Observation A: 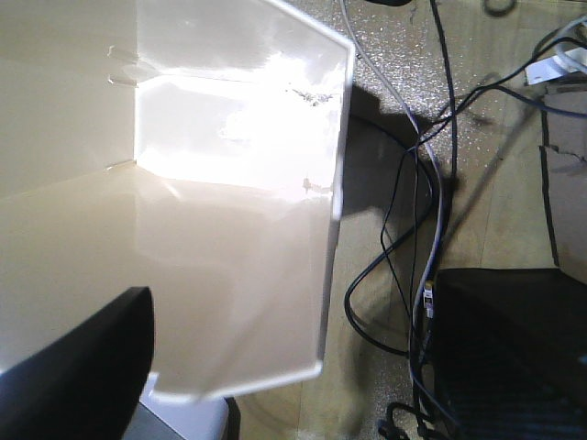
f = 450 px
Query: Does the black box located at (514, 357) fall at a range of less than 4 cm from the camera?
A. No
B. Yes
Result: A. No
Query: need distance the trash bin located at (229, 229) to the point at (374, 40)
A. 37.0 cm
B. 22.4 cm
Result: A. 37.0 cm
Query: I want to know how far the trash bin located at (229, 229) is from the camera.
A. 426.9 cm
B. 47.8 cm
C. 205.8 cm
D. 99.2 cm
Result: B. 47.8 cm
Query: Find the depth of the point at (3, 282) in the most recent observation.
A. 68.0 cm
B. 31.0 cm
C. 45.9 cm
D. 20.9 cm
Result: B. 31.0 cm
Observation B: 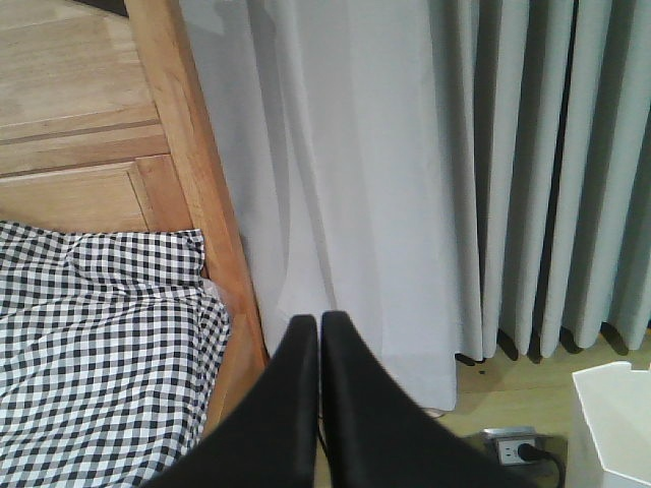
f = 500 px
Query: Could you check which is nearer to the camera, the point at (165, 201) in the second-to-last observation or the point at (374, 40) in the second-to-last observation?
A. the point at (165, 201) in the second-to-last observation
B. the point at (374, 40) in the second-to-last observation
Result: A. the point at (165, 201) in the second-to-last observation
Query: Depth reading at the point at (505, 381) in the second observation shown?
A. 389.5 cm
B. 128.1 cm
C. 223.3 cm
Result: B. 128.1 cm
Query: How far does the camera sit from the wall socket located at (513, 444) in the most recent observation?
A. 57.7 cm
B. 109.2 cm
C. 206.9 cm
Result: B. 109.2 cm
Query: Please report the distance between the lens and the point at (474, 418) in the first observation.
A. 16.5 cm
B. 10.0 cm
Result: B. 10.0 cm
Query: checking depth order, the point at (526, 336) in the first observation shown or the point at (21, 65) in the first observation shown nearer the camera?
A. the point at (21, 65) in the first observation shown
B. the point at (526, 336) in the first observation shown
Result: B. the point at (526, 336) in the first observation shown
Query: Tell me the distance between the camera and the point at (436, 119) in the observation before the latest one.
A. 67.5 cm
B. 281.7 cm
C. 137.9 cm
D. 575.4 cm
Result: A. 67.5 cm
